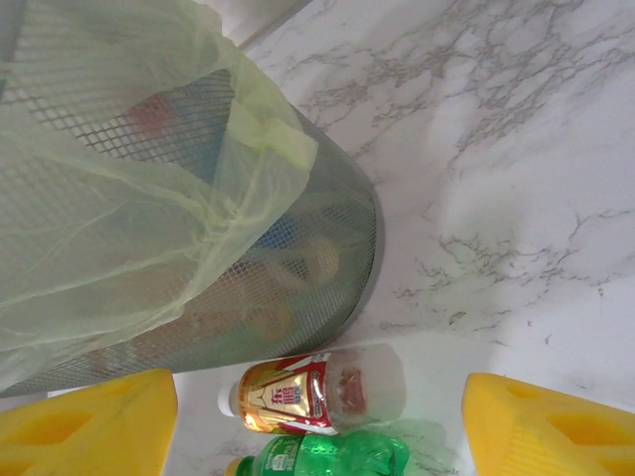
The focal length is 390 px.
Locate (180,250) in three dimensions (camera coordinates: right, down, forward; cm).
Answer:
(-5.5, 0.5, 15.6)

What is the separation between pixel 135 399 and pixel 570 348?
26.1 cm

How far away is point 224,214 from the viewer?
0.174 metres

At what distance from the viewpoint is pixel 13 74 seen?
0.324 feet

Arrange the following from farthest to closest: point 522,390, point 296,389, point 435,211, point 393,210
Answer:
point 393,210
point 435,211
point 296,389
point 522,390

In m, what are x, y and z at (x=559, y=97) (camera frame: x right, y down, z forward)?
(0.174, -0.101, 0.280)

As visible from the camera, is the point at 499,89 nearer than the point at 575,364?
No

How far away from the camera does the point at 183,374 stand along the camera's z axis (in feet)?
1.490

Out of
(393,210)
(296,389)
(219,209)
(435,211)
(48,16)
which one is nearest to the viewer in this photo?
(48,16)

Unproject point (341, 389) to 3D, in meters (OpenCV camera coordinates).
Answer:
(0.018, 0.114, 0.294)

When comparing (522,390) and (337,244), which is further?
(337,244)

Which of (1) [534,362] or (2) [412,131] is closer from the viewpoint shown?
(1) [534,362]

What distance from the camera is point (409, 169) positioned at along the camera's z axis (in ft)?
1.112

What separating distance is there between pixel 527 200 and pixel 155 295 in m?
0.252

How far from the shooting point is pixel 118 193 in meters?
0.125

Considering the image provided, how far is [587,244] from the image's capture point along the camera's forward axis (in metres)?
0.251

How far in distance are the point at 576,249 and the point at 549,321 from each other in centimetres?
5.0

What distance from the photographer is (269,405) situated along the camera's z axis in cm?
30.1

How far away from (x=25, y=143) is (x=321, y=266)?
0.614 ft

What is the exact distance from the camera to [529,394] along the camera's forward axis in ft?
0.256

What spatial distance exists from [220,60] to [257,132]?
1.50 inches

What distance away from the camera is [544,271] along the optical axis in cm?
26.2
